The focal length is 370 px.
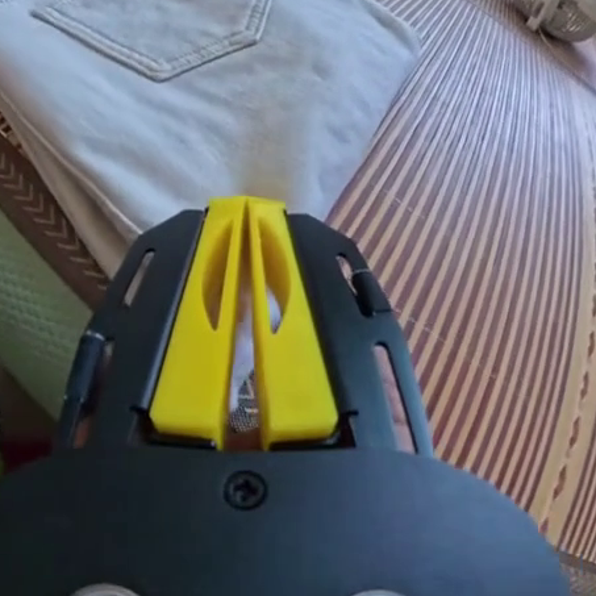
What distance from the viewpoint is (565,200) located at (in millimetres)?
409

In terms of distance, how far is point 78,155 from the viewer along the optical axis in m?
0.183

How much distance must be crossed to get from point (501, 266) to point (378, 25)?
0.919ft

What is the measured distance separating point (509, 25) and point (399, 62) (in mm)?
648

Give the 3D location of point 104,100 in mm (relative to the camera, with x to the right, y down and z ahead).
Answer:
(-129, -127, 198)

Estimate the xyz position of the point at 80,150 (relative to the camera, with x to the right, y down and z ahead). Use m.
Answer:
(-0.130, -0.084, 0.183)

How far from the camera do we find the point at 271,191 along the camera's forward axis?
21.5 cm

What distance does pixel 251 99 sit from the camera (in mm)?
236

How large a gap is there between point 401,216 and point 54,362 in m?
0.309

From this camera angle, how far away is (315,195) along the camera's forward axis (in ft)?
0.768

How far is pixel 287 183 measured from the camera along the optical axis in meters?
0.222

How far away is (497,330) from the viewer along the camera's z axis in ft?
1.013

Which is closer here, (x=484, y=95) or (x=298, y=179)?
(x=298, y=179)

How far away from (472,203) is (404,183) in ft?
0.270

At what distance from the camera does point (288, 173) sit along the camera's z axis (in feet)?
0.739

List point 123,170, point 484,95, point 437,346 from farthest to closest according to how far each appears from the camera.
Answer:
point 484,95 → point 437,346 → point 123,170

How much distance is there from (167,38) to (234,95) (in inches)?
3.46

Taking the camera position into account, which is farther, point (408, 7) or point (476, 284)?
point (408, 7)

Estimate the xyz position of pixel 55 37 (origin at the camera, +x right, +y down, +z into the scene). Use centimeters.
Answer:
(-19.6, -20.3, 20.5)

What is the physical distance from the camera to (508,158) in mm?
404

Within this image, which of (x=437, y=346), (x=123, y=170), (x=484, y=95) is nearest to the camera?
(x=123, y=170)

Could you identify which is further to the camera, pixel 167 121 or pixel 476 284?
pixel 476 284

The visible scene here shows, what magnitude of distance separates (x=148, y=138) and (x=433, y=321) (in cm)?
25.2
